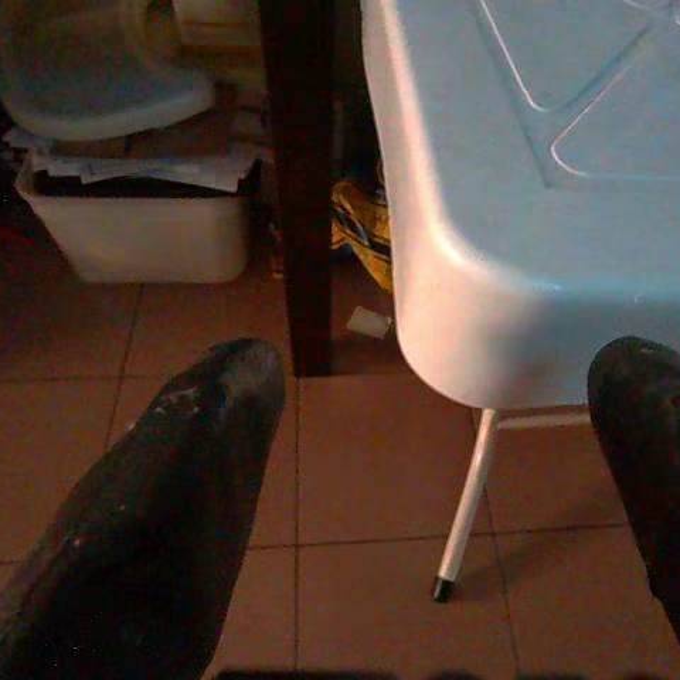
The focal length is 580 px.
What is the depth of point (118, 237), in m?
0.88
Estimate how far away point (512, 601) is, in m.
0.75
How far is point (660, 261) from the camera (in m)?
0.12
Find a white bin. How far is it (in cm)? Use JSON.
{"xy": [115, 240], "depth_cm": 87.9}
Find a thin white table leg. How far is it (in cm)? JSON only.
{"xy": [476, 475], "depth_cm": 71.1}
